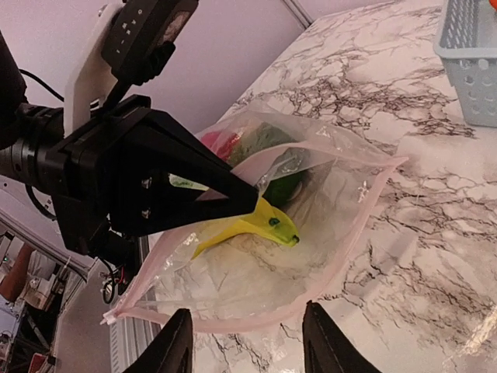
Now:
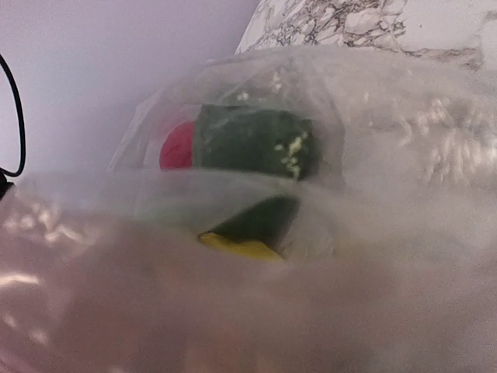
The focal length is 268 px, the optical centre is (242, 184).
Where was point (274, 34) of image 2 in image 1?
[288, 93]
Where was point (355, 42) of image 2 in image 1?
[342, 124]
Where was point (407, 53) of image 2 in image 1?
[366, 139]
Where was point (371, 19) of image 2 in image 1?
[355, 115]
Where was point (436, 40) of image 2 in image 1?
[381, 137]
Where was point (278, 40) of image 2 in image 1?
[290, 100]
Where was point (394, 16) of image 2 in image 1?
[367, 118]
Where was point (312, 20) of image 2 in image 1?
[320, 98]
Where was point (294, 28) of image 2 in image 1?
[305, 97]
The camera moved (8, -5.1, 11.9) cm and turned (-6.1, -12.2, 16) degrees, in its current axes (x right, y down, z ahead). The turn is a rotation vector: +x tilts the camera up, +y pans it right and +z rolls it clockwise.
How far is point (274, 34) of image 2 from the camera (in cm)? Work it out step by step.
In image 1: (288, 93)
Lens distortion: too large to triangulate
Depth by eye ≈ 30.1 cm
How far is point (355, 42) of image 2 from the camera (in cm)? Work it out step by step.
In image 1: (342, 124)
Lens distortion: too large to triangulate
Depth by eye ≈ 14.6 cm
